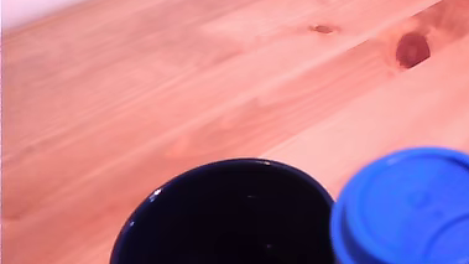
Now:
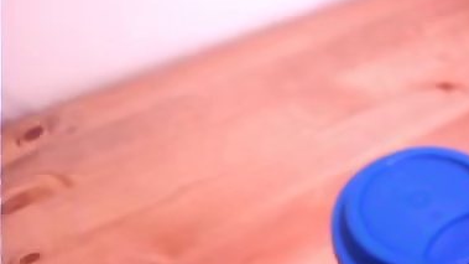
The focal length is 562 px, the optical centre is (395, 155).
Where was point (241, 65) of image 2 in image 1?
[99, 21]
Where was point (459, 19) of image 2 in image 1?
out of view
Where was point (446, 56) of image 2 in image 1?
[322, 0]
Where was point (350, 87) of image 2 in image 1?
[219, 36]
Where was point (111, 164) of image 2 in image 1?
out of view
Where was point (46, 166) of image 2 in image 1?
out of view
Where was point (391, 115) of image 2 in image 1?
[263, 61]
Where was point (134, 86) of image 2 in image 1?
out of view
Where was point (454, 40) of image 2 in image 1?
out of view
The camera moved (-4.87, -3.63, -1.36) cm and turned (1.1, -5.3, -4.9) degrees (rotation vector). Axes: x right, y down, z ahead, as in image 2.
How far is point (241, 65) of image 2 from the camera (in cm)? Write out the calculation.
In image 1: (99, 21)
Lens distortion: small
With the camera's turn undone = (99, 21) rotated by (-1.1, 5.3, 4.9) degrees = (175, 16)
Shift in x = 175 - 241 = -66 px
Pixels from centre = 175 - 395 = -220 px
Depth = (focal length * move right - pixels from centre * move ahead) / shift = (562 * (-4.87) - (-220) * (-1.36)) / (-66) = (-2736.94 - 299.2) / (-66) = -3036.14 / (-66) = 46.0 cm
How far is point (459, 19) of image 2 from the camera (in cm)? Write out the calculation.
In image 1: out of view, so can't triangulate
Depth by eye ~ 51.5 cm
